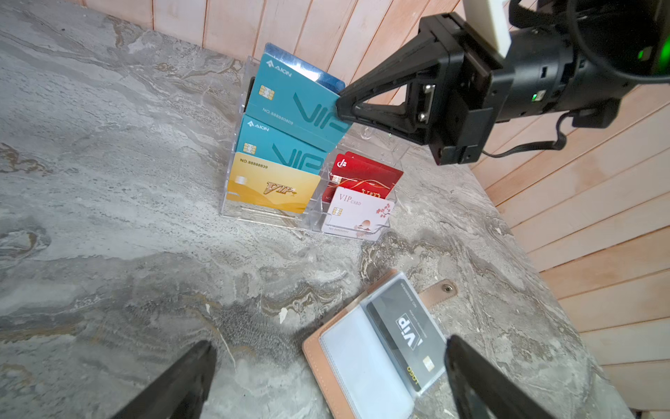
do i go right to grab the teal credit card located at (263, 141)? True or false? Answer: False
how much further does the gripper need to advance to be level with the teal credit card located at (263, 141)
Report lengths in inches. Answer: About 6.5 in
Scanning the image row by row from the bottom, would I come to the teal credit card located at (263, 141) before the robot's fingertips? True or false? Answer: False
